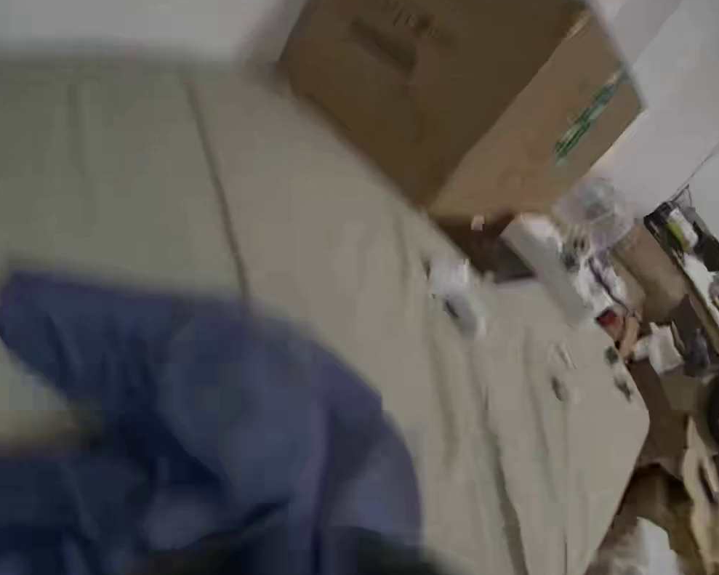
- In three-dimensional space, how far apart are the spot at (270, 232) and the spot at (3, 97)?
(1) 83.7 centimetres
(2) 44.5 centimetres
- (2) 44.5 centimetres
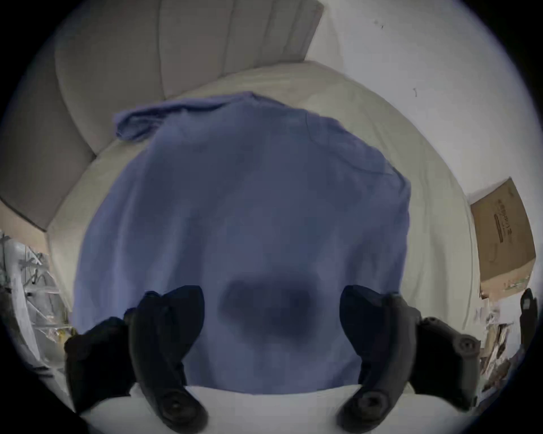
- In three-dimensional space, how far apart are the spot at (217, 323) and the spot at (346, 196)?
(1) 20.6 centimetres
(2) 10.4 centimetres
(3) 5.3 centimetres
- (1) 20.6 centimetres
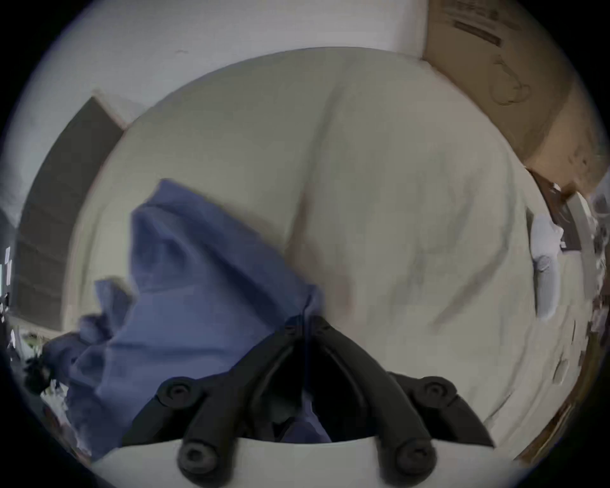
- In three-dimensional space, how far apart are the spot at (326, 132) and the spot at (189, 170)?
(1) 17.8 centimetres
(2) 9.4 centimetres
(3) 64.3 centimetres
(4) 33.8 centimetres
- (1) 17.8 centimetres
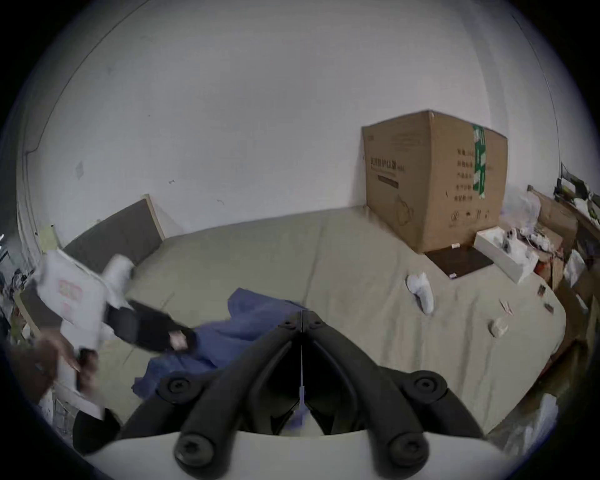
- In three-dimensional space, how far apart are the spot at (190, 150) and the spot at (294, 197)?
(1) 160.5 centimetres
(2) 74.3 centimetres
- (2) 74.3 centimetres
